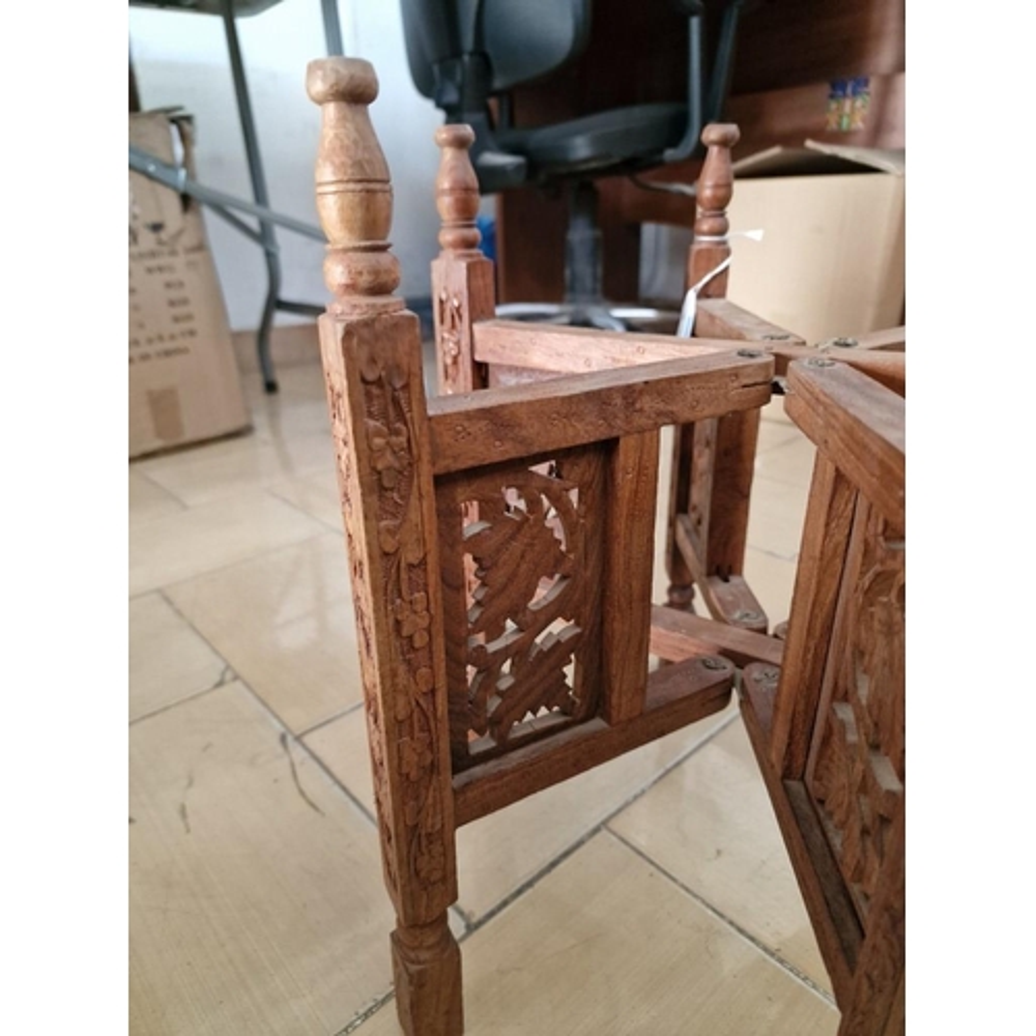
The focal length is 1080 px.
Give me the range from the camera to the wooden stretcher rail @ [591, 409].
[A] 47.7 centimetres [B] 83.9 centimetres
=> [A]
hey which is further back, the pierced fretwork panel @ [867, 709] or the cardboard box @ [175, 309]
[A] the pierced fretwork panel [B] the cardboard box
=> [B]
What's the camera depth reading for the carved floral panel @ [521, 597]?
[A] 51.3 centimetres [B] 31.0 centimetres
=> [A]
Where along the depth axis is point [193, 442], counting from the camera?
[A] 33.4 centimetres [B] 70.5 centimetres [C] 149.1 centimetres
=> [C]
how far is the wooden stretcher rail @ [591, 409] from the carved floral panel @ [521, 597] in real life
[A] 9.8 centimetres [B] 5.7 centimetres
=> [A]
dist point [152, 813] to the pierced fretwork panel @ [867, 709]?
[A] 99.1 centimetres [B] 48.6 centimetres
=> [B]
